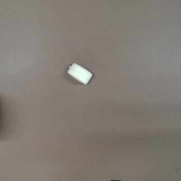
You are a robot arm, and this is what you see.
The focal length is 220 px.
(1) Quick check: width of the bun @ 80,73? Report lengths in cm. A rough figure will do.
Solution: 4 centimeters
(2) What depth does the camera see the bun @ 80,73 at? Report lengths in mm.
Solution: 579 millimeters
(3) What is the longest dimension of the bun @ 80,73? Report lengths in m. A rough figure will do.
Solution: 0.07 meters
